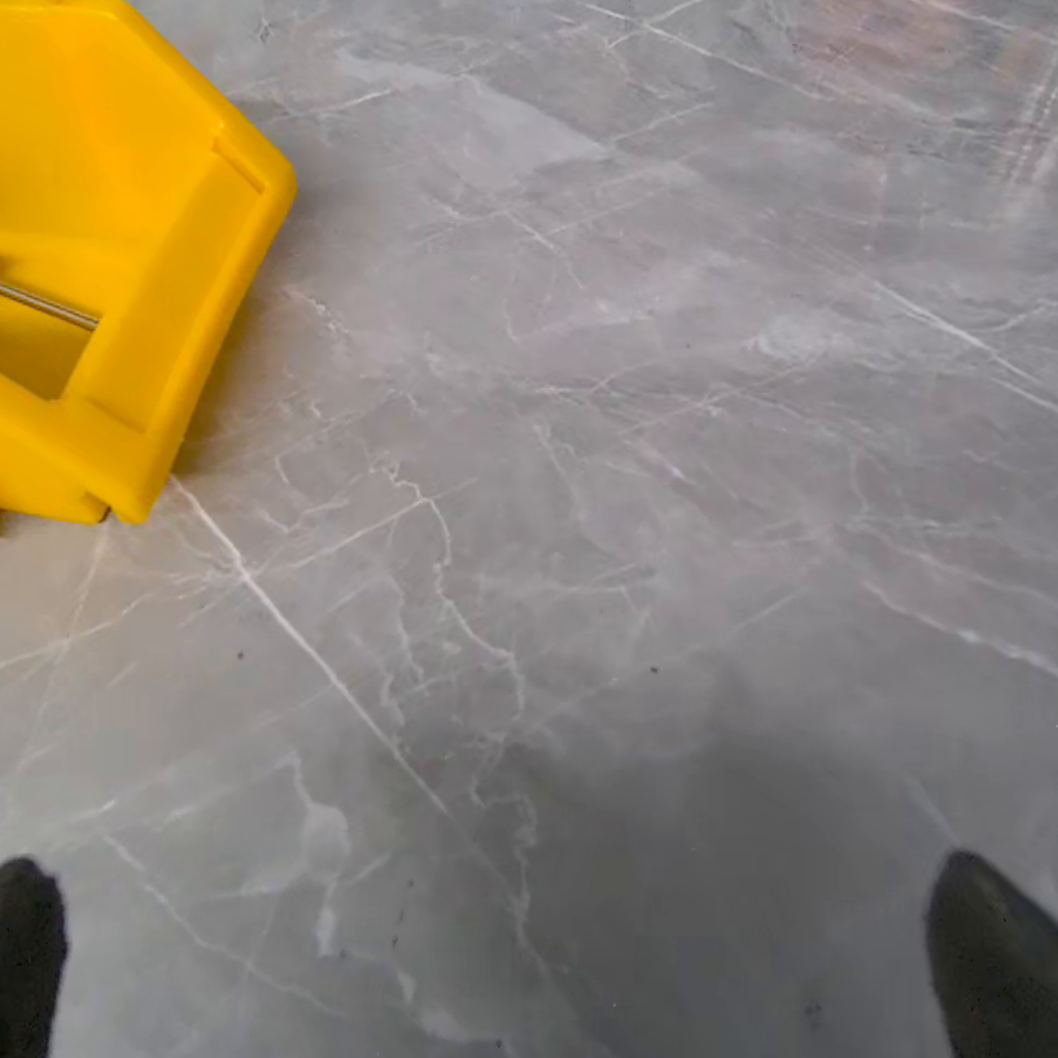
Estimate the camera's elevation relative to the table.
19.0 centimetres.

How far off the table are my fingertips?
8.6 centimetres.

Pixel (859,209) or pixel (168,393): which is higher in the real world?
Pixel (168,393).

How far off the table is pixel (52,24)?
7.4 centimetres.

